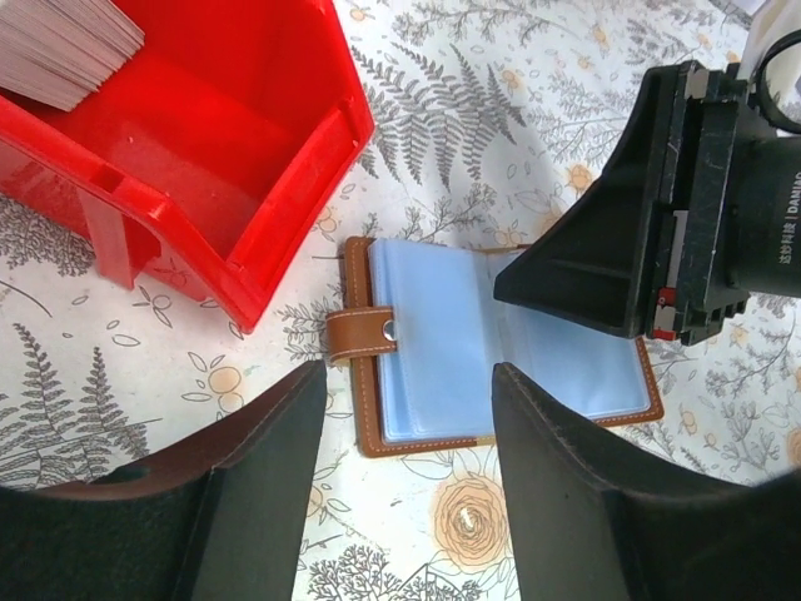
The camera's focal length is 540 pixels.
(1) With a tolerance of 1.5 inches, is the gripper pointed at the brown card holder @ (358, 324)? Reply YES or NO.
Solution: NO
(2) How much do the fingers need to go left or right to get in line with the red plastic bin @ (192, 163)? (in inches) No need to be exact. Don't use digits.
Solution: left by four inches
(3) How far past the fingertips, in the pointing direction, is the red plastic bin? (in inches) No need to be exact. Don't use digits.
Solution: five inches
